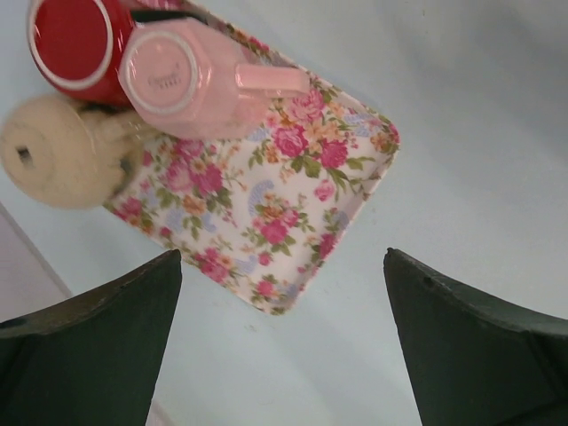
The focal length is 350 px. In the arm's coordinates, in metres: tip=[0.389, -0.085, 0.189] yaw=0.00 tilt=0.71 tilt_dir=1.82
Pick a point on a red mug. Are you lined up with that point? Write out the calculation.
Red mug: at (77, 37)
Spot straight below the gripper: (326, 196)
Error right in the picture ≈ -0.163 m
Error up in the picture ≈ 0.122 m
Picture right, in the arm's axes = (cos(yaw), sin(yaw)) = (cos(0.00), sin(0.00)) = (1.000, 0.000)
Picture up, in the arm's axes = (-sin(yaw), cos(yaw)) = (0.000, 1.000)
Move = error right × picture right + error up × picture up = -0.163 × (1.000, 0.000) + 0.122 × (0.000, 1.000) = (-0.163, 0.122) m
New position = tip + move = (0.389, -0.085) + (-0.163, 0.122) = (0.226, 0.037) m
Length of the move = √((-0.163)² + 0.122²) = 0.204 m
Lined up (within 0.02 m)? 0.204 ≥ 0.02, so no
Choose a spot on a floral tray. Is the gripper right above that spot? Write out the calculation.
Floral tray: at (255, 209)
Spot straight below the gripper: (326, 196)
Error right in the picture ≈ -0.068 m
Error up in the picture ≈ -0.013 m
Picture right, in the arm's axes = (cos(yaw), sin(yaw)) = (cos(0.00), sin(0.00)) = (1.000, 0.000)
Picture up, in the arm's axes = (-sin(yaw), cos(yaw)) = (0.000, 1.000)
Move = error right × picture right + error up × picture up = -0.068 × (1.000, 0.000) + (-0.013) × (0.000, 1.000) = (-0.068, -0.013) m
New position = tip + move = (0.389, -0.085) + (-0.068, -0.013) = (0.321, -0.098) m
Length of the move = √((-0.068)² + (-0.013)²) = 0.069 m
Lined up (within 0.02 m)? 0.069 ≥ 0.02, so no
